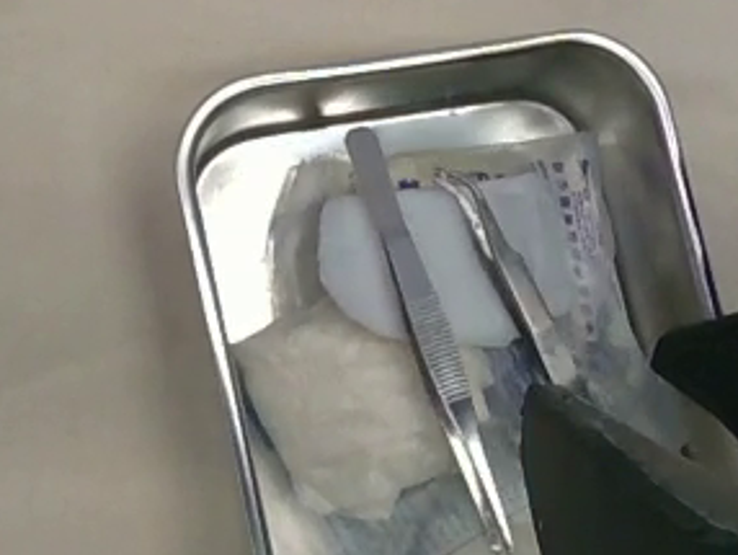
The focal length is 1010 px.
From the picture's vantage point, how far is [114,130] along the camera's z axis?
1.054ft

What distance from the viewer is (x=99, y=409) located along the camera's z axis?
0.31m

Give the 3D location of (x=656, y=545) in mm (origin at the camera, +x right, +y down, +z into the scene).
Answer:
(28, 26, 103)

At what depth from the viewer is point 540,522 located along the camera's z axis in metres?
0.14

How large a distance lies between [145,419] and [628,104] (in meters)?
0.19

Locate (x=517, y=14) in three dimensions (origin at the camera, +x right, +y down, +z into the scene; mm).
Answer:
(54, -97, 372)

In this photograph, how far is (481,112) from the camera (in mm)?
358

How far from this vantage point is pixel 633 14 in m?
0.39

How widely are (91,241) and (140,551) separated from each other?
97 millimetres

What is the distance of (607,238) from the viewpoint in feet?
1.14

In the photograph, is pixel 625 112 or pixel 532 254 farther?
pixel 625 112

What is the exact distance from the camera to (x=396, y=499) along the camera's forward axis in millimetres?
308

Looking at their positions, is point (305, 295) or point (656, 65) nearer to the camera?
point (305, 295)

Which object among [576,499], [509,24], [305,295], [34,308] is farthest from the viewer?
[509,24]

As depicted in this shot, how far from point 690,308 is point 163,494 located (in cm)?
18.0

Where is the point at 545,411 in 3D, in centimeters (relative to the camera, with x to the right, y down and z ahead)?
(2.4, 1.8, 14.0)

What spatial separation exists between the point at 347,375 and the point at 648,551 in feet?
0.69

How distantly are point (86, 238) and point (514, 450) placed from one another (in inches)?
5.84

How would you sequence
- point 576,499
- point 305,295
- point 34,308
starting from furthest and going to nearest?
1. point 305,295
2. point 34,308
3. point 576,499

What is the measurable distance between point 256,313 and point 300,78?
77 millimetres

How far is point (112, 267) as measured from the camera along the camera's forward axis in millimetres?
315

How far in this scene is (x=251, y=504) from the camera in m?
0.30

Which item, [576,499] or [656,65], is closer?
[576,499]
